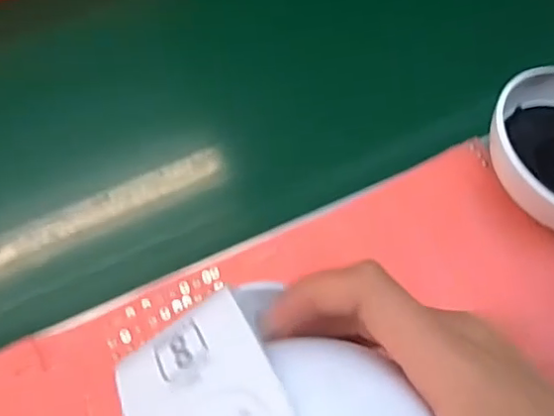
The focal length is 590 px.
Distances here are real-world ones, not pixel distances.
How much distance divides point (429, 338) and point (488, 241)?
19.2 centimetres

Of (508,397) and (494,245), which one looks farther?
(494,245)

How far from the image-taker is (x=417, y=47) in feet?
2.108

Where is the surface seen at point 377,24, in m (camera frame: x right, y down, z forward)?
(0.116, -0.211, 0.656)

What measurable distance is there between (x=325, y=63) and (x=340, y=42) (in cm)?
3.1

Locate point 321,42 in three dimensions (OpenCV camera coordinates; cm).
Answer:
(5.2, -19.5, 68.0)

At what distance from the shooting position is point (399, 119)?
0.661 m

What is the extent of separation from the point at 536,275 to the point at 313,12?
1.471ft

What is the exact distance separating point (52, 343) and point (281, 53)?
43.2cm

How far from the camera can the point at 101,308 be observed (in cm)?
39.9

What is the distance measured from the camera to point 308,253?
0.374 meters

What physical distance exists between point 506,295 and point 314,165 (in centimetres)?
38.3

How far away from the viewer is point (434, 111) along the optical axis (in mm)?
644

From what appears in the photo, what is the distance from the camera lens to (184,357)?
0.198 meters

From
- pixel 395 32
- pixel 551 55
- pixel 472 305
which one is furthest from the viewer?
pixel 395 32

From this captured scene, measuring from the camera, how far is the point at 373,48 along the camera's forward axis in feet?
2.174

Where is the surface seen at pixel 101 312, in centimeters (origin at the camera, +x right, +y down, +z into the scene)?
(-11.0, 6.6, 39.1)

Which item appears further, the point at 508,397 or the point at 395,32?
the point at 395,32

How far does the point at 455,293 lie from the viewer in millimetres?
347

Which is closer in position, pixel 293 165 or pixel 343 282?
pixel 343 282

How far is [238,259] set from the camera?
38.7 cm

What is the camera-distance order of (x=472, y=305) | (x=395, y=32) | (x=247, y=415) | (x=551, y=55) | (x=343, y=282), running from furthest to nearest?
(x=395, y=32) → (x=551, y=55) → (x=472, y=305) → (x=343, y=282) → (x=247, y=415)

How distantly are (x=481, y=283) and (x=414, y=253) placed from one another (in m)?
0.045
